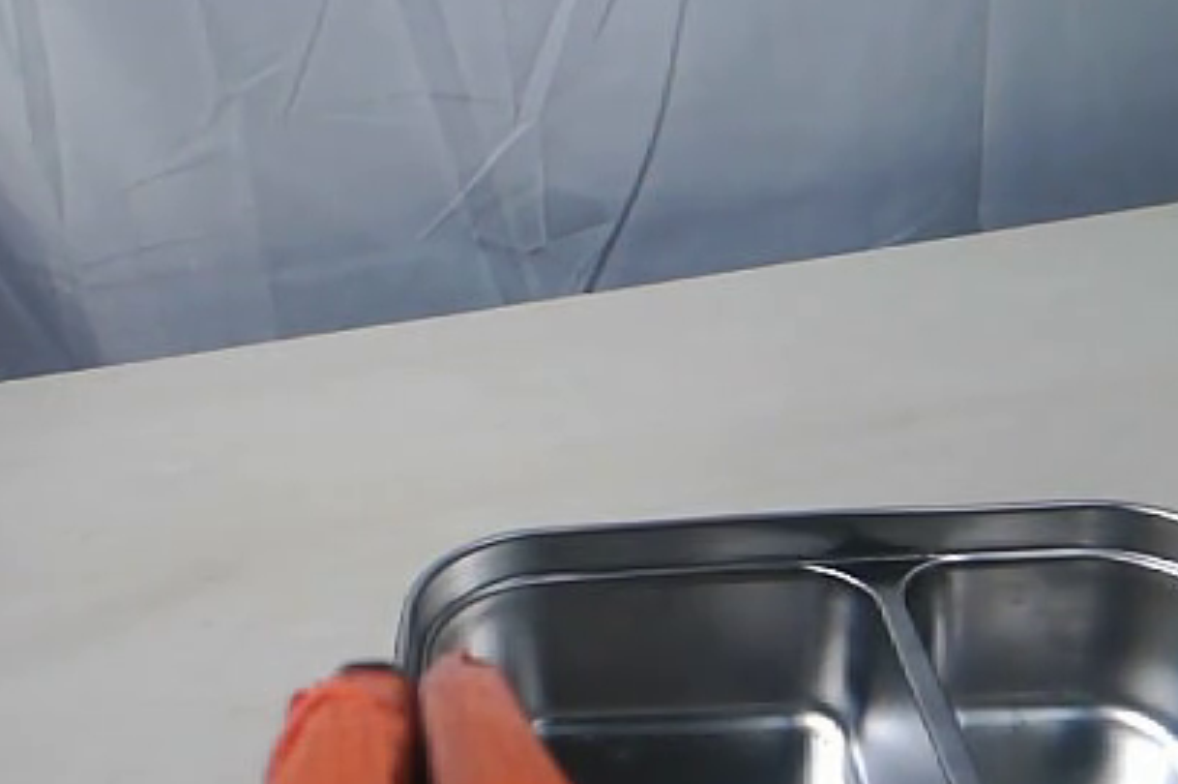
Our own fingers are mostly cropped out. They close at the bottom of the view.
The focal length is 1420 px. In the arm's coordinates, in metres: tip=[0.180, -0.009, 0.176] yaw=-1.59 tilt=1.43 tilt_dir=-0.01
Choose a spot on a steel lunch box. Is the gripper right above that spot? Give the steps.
Steel lunch box: at (839, 538)
Going straight down, the gripper lands: below the picture
Offset right in the picture ≈ 0.112 m
Offset up in the picture ≈ 0.243 m
Picture right, in the arm's axes = (cos(yaw), sin(yaw)) = (cos(-1.59), sin(-1.59)) = (-0.019, -1.000)
Picture up, in the arm's axes = (-sin(yaw), cos(yaw)) = (1.000, -0.019)
Move = offset right · picture right + offset up · picture up = 0.112 · (-0.019, -1.000) + 0.243 · (1.000, -0.019) = (0.241, -0.117) m
New position = tip + move = (0.180, -0.009) + (0.241, -0.117) = (0.421, -0.126) m
Length of the move = √(0.241² + (-0.117)²) = 0.268 m
Lined up (within 0.02 m)? 0.268 ≥ 0.02, so no
